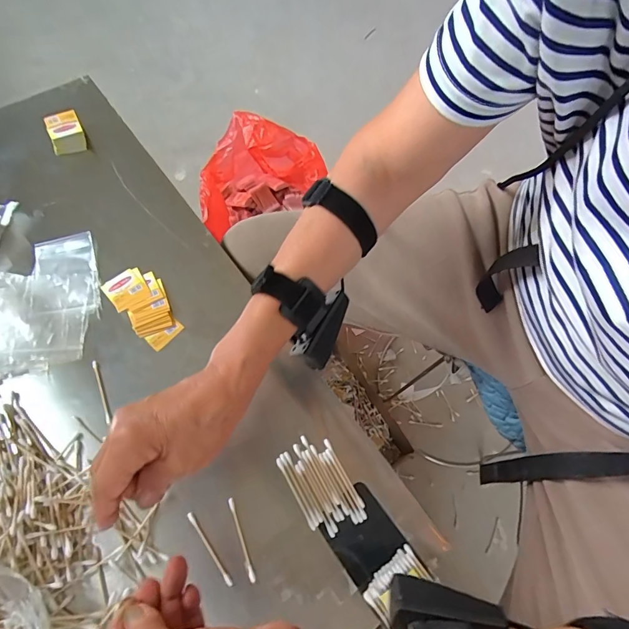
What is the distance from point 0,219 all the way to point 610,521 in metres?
0.701

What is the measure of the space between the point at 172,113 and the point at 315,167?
62.0 cm

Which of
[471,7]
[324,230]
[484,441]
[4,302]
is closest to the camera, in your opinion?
[471,7]

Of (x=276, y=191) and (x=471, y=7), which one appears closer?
(x=471, y=7)

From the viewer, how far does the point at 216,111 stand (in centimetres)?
120.6

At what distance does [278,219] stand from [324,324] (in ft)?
0.691

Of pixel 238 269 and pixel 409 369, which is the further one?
pixel 409 369

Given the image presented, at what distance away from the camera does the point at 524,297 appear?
37.6cm

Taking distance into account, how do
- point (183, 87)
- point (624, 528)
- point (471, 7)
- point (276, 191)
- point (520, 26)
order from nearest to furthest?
point (520, 26)
point (471, 7)
point (624, 528)
point (276, 191)
point (183, 87)

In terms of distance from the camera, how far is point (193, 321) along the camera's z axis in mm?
456

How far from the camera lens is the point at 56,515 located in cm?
36.4

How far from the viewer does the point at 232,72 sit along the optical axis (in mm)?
1181

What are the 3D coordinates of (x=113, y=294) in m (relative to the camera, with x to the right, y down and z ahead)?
(-0.228, -0.022, 0.456)

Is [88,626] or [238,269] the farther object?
[238,269]

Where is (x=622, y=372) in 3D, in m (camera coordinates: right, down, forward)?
(0.193, 0.036, 0.252)

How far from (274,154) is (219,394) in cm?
76.4

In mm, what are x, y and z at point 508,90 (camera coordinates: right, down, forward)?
(116, -133, 238)

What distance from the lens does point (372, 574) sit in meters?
0.371

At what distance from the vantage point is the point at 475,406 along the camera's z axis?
0.903 m

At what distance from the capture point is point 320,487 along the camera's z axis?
0.392m

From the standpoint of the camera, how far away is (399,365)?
925mm

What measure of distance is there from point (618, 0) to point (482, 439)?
0.846 metres

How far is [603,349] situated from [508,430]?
309 mm
